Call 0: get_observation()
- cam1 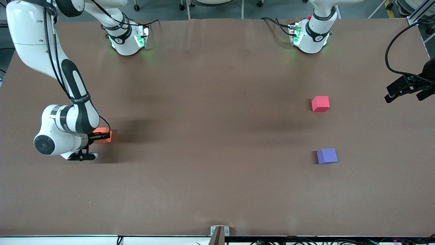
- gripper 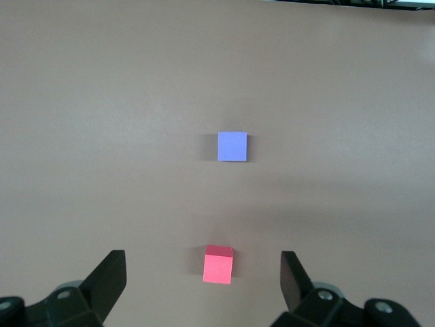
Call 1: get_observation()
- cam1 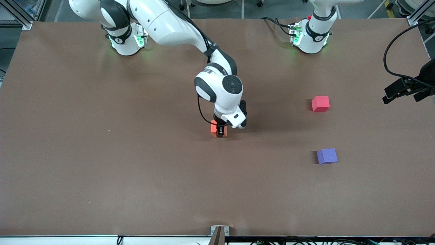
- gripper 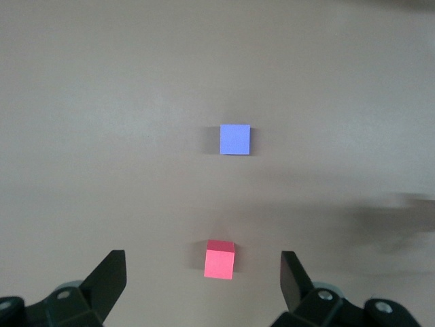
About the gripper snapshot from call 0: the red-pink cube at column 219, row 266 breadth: 62 millimetres.
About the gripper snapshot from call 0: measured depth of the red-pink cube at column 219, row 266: 570 millimetres.
